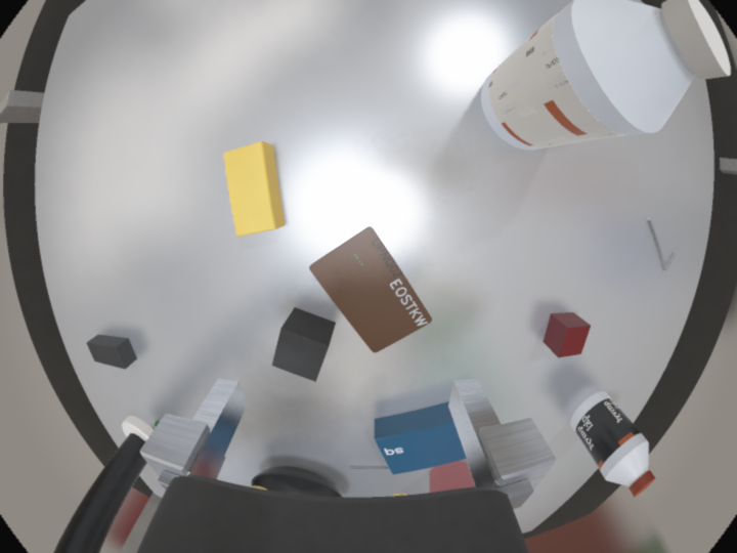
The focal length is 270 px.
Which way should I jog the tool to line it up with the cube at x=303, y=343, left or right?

Left

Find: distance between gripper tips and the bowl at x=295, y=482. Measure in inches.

11.3 inches

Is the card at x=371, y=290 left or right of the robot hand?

Right

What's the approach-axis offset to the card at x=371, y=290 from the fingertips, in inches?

3.6 inches

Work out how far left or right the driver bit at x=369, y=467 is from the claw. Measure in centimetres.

Right by 1.3 centimetres

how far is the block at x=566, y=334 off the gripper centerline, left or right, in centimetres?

Right by 16.8 centimetres

